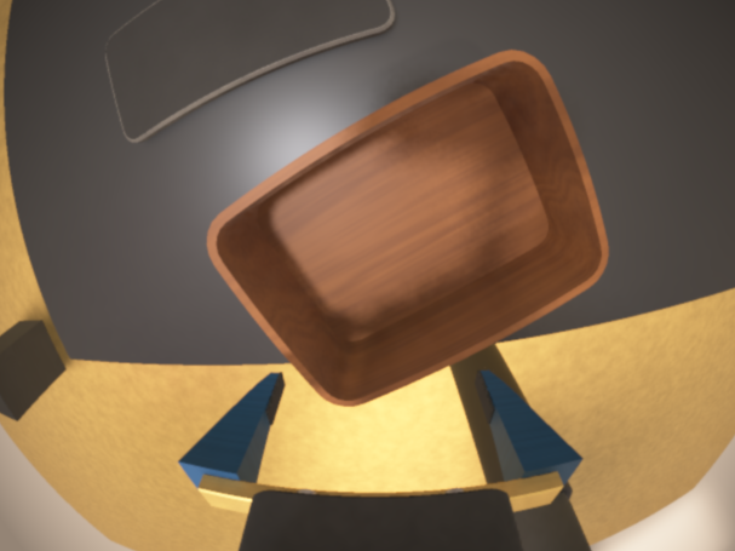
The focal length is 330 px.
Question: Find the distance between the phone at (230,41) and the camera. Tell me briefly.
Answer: That's 12.0 centimetres.

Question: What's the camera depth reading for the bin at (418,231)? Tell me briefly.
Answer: 16.2 centimetres.

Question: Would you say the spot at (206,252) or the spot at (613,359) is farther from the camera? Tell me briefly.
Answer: The spot at (613,359) lies farther out.

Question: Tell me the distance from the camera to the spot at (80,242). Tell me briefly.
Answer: 16.6 centimetres or so.

